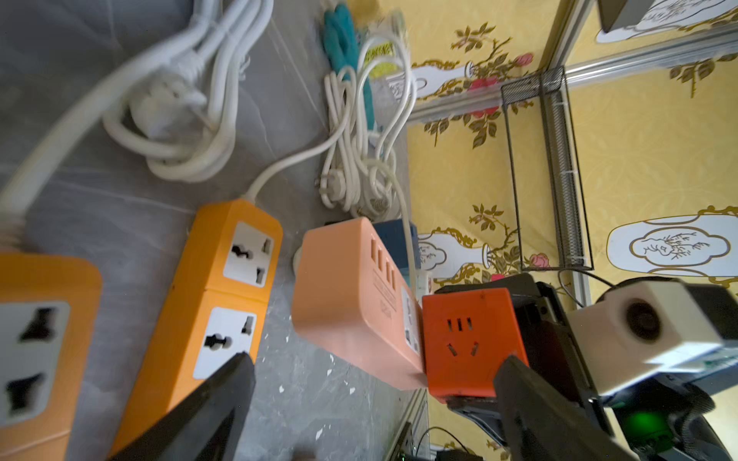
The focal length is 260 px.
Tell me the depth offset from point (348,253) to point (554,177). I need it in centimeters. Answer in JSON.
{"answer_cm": 53}

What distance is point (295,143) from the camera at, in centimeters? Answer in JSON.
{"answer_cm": 27}

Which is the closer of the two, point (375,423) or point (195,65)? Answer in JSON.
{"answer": "point (195,65)"}

